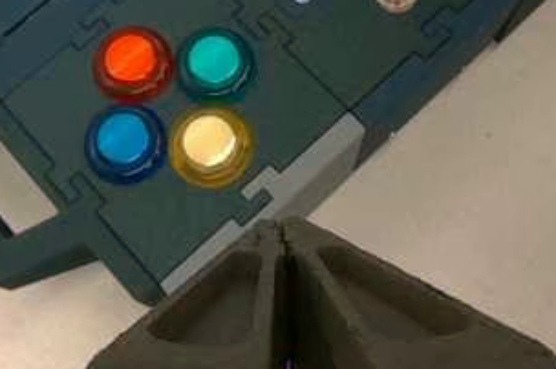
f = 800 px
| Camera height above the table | 388mm |
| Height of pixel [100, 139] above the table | 93mm |
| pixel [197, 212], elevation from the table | 86mm |
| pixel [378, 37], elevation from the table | 86mm |
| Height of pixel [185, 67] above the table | 90mm |
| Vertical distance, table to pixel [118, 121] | 93mm |
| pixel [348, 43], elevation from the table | 86mm |
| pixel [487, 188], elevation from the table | 0mm |
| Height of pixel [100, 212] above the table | 86mm |
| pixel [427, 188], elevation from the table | 0mm |
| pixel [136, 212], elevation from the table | 86mm |
